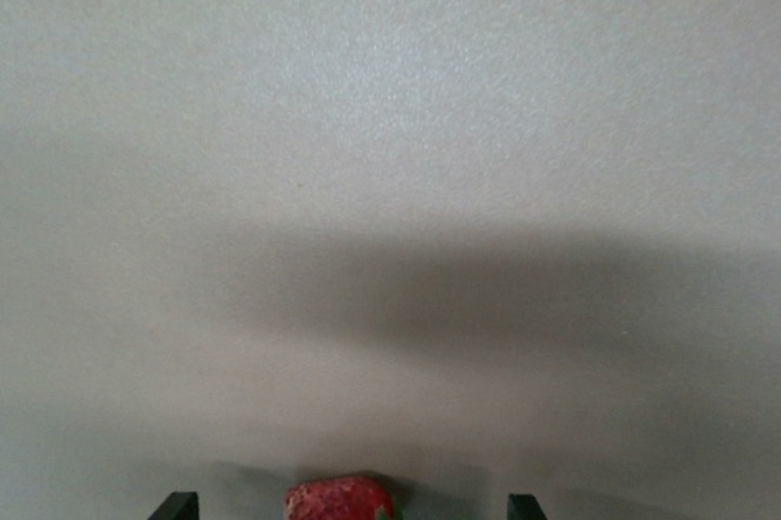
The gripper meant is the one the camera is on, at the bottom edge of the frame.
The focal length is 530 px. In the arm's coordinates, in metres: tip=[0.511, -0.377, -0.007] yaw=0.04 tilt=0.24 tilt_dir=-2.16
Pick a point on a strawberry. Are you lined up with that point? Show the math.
Strawberry: pixel (345, 519)
Going straight down, the gripper lands at: (353, 506)
Offset right in the picture ≈ 0.002 m
Offset up in the picture ≈ 0.011 m (measured parallel to the ground, though from here the point appears below the landing spot)
Picture right, in the arm's axes = (cos(yaw), sin(yaw)) = (cos(0.04), sin(0.04)) = (0.999, 0.040)
Picture up, in the arm's axes = (-sin(yaw), cos(yaw)) = (-0.040, 0.999)
Move = offset right × picture right + offset up × picture up = 0.002 × (0.999, 0.040) + 0.011 × (-0.040, 0.999) = (0.002, 0.011) m
Target = tip + move = (0.511, -0.377) + (0.002, 0.011) = (0.513, -0.366) m
Length of the move = √(0.002² + 0.011²) = 0.011 m
Lined up (within 0.02 m)? 0.011 < 0.02, so yes
